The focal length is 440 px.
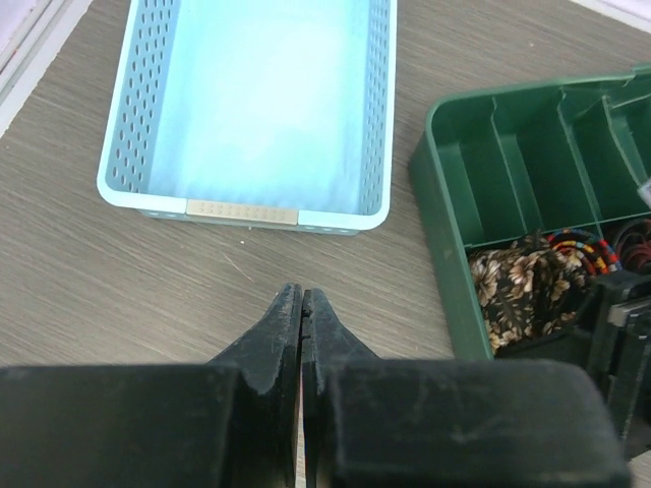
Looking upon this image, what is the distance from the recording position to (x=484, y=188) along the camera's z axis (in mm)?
398

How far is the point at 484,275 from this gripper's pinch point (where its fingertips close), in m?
0.22

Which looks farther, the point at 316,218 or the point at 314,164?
the point at 314,164

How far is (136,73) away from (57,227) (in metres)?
0.15

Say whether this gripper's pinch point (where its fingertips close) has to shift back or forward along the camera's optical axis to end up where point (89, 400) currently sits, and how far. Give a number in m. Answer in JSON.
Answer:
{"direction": "back", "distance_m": 0.117}

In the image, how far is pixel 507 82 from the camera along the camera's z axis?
0.45 meters

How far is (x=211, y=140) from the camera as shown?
402 mm

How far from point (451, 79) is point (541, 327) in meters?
0.26

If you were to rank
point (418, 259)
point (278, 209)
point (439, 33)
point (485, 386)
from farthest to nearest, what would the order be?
point (439, 33) → point (418, 259) → point (278, 209) → point (485, 386)

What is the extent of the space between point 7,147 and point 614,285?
475 mm

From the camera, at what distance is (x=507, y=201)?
37.3cm

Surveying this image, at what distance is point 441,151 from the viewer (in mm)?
422

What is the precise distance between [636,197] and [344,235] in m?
0.24

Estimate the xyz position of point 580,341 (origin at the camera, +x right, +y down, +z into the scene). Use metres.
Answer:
(0.141, 0.054, 0.248)

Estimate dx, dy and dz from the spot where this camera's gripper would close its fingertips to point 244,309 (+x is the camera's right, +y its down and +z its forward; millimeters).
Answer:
(-61, 38, 226)

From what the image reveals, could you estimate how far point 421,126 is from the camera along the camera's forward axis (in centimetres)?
43.0

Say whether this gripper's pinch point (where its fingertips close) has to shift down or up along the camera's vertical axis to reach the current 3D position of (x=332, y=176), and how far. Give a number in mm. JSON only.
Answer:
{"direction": "up", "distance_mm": 81}

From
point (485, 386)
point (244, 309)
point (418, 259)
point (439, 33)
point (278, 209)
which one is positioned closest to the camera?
point (485, 386)

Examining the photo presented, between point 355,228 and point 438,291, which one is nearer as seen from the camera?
point 355,228

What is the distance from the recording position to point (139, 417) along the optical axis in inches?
1.23

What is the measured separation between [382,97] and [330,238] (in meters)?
0.13

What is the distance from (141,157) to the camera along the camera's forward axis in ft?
1.20

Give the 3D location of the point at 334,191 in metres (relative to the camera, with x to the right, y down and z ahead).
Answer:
(0.007, -0.048, 0.403)

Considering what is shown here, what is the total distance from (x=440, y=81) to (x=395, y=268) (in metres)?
0.20

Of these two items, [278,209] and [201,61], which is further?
[201,61]

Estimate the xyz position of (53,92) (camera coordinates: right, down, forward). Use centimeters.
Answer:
(-25.7, -14.4, 40.2)

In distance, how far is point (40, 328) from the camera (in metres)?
0.35
